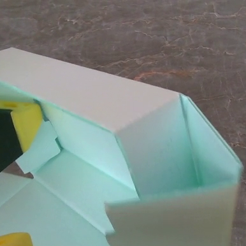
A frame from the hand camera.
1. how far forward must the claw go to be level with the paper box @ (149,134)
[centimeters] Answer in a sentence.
The along-axis distance from the fingertips to the paper box @ (149,134) works out to 1.6 cm.
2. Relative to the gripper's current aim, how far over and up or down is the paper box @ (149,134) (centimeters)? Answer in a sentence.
To point right at the paper box @ (149,134), I need to shift 0.1 cm to the right and 3.8 cm up.
